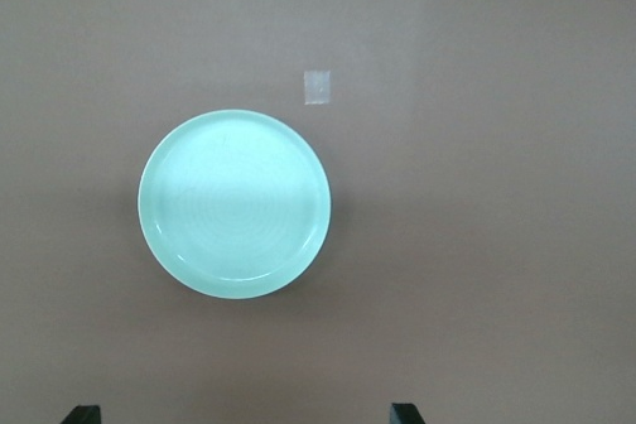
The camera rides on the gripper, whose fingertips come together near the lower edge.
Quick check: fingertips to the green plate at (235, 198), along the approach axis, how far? About 12.7 inches
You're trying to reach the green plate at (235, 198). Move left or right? Left
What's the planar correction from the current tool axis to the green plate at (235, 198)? Left: 1.2 inches; up: 2.6 inches
